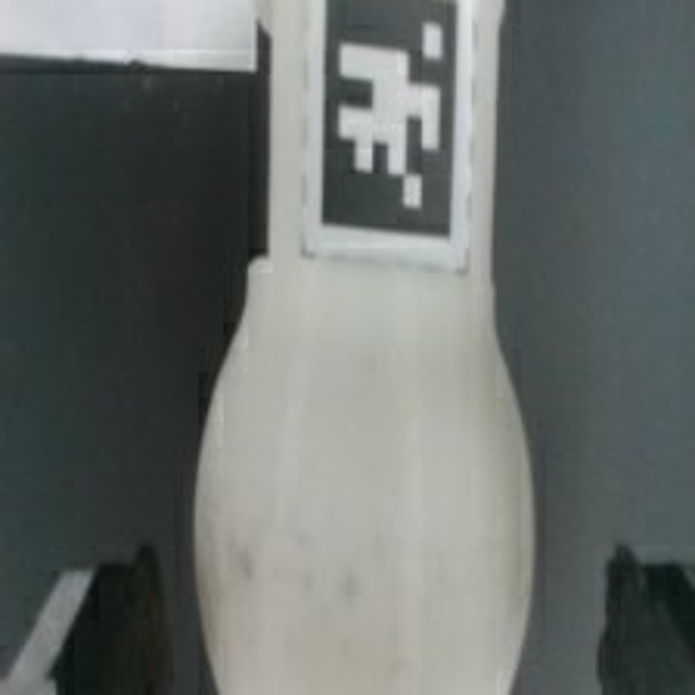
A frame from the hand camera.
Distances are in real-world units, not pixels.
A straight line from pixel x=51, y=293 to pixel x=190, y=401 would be 4 cm long.
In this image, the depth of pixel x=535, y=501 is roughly 12 cm.
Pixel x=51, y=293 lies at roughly 12 cm from the camera.
